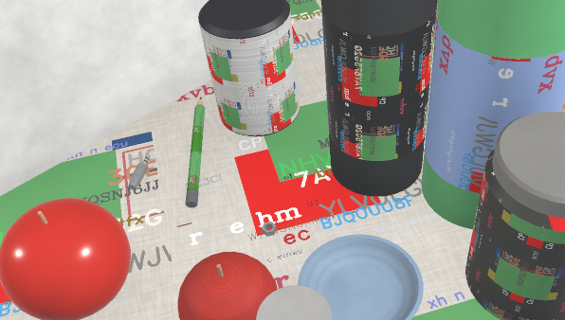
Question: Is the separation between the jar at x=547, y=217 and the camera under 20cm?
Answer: no

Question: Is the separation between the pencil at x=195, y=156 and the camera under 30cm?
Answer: no

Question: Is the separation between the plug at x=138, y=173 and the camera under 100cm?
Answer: yes

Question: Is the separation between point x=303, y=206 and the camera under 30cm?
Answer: no

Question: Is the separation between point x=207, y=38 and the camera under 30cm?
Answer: no

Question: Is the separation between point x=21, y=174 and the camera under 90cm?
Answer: yes

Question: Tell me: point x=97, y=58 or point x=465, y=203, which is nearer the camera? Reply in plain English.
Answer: Point x=465, y=203.

